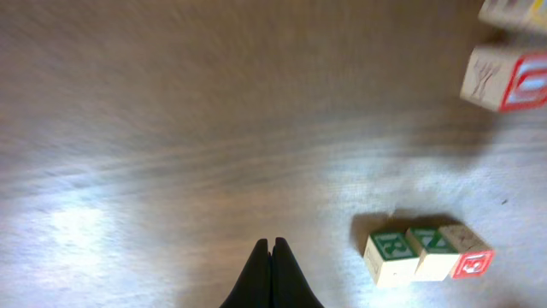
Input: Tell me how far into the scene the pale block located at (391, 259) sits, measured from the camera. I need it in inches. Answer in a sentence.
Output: From the viewpoint of this photo, the pale block located at (391, 259) is 8.4 in away.
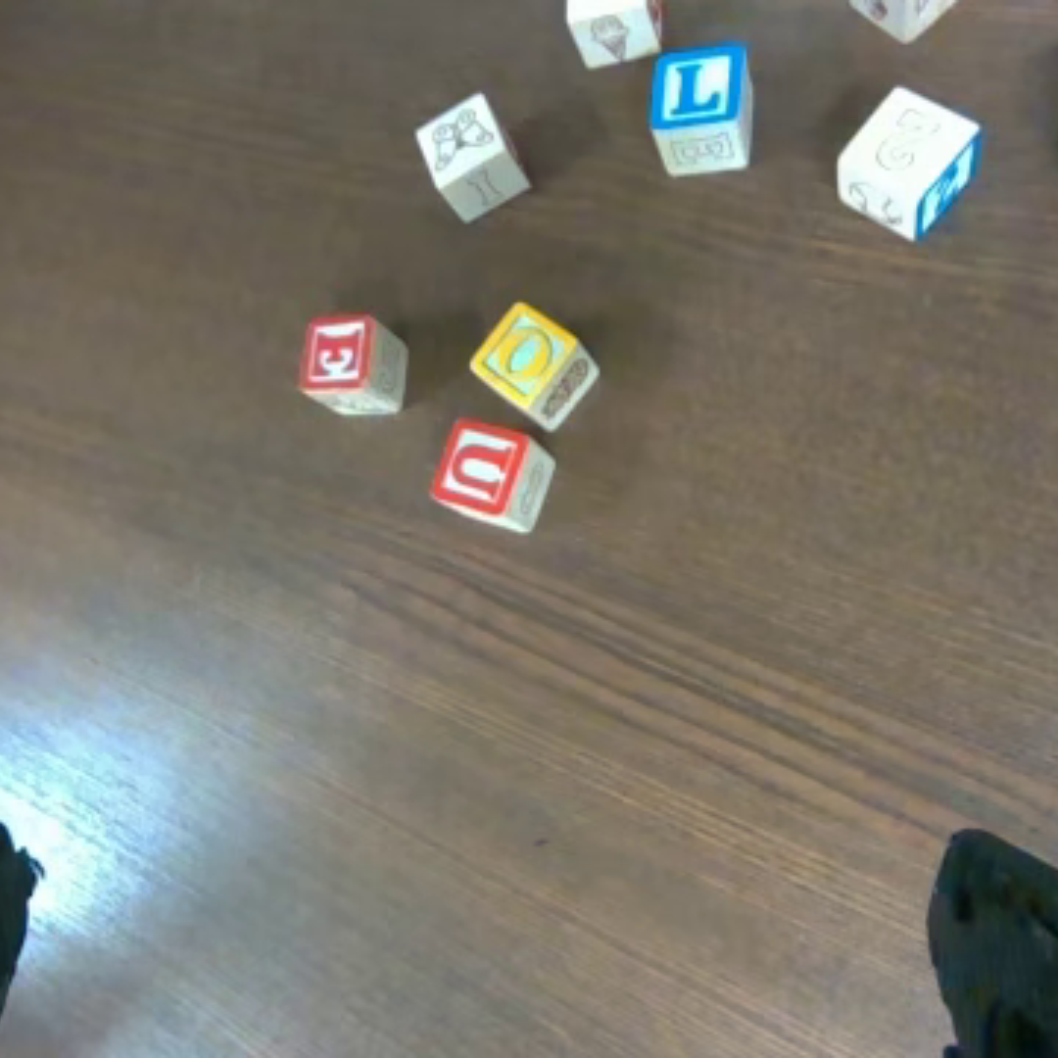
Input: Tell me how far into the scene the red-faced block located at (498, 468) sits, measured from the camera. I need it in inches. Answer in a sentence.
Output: From the viewpoint of this photo, the red-faced block located at (498, 468) is 13.1 in away.
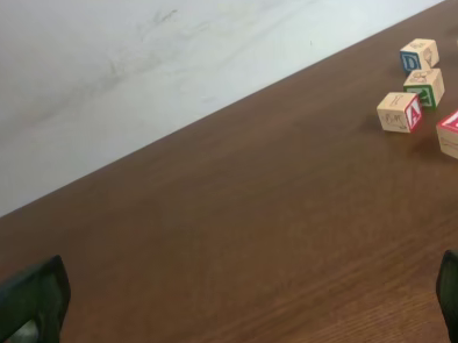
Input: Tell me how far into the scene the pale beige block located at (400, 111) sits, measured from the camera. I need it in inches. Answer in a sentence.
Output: From the viewpoint of this photo, the pale beige block located at (400, 111) is 14.6 in away.
